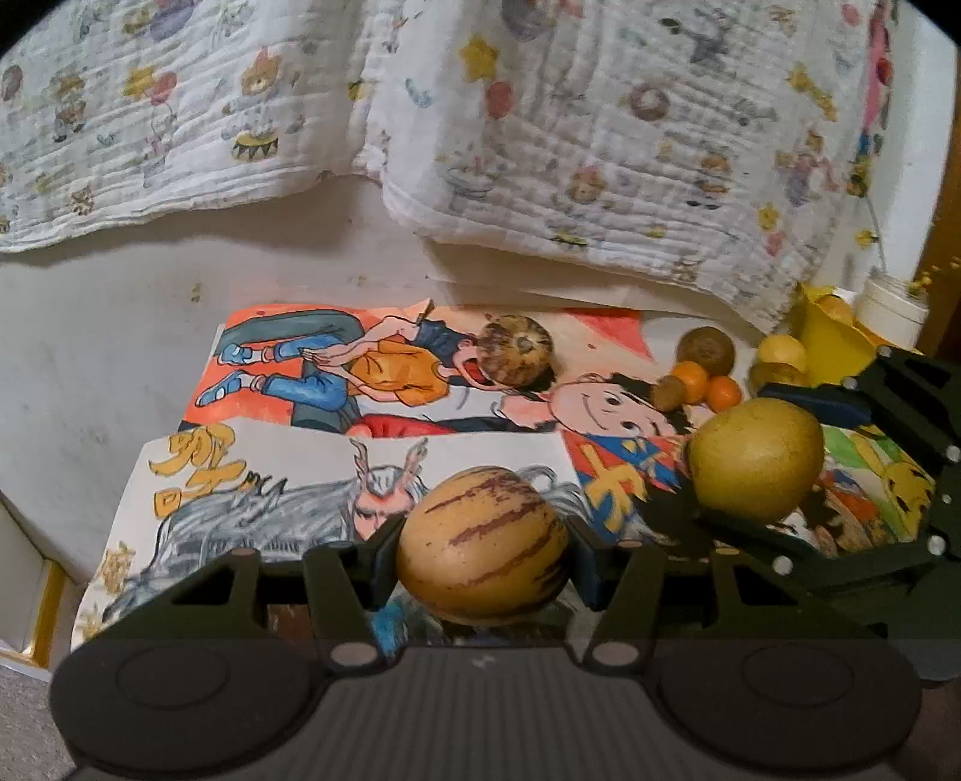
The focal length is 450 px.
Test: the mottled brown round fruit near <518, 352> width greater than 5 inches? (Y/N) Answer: N
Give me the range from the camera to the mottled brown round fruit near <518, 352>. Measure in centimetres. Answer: 30.2
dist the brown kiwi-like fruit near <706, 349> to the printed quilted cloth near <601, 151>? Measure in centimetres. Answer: 18.3
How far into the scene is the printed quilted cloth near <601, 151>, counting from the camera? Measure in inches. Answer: 11.1
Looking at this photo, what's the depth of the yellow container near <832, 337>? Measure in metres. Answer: 0.336
